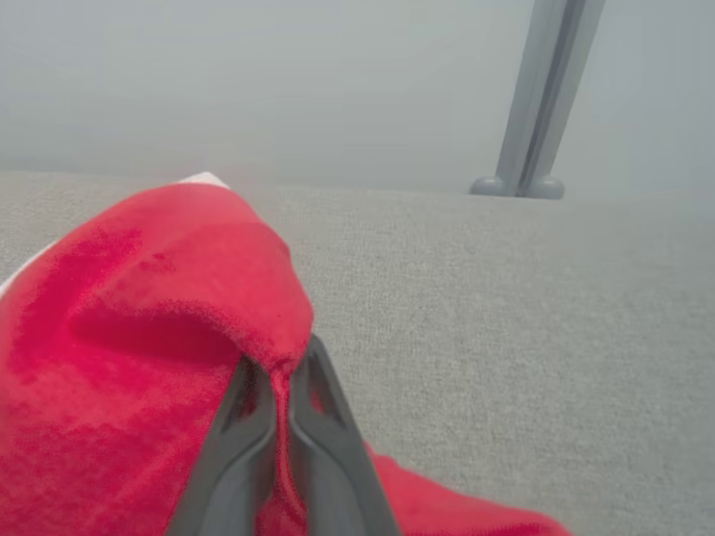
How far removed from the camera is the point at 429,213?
36.6cm

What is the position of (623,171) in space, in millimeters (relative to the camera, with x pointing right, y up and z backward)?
(315, 114, -681)

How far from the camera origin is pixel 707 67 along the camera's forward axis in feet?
1.985

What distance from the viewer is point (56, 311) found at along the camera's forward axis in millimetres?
114

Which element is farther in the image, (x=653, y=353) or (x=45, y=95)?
(x=45, y=95)

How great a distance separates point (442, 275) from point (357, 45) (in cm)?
40.8

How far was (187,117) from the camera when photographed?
0.675 m

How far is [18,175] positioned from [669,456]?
0.461 metres

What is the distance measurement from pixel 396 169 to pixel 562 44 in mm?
222

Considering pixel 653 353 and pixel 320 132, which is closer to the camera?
pixel 653 353

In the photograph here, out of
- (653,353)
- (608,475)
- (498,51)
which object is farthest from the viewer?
(498,51)

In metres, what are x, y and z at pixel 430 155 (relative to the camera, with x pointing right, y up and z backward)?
(0.088, 0.141, -0.685)

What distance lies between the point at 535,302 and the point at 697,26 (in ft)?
1.524

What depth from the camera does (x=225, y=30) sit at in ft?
1.998

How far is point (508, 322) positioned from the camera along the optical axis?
0.889 ft

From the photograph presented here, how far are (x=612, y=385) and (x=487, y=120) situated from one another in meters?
0.472

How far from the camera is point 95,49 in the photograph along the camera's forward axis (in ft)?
2.060

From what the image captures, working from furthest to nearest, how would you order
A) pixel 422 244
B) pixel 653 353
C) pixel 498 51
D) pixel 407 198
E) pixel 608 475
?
pixel 498 51 → pixel 407 198 → pixel 422 244 → pixel 653 353 → pixel 608 475

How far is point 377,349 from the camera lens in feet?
0.799

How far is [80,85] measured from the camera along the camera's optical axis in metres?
0.657

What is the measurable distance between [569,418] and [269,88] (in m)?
0.547

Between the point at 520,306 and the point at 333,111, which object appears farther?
the point at 333,111

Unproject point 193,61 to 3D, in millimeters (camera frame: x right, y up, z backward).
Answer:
(-205, 256, -631)
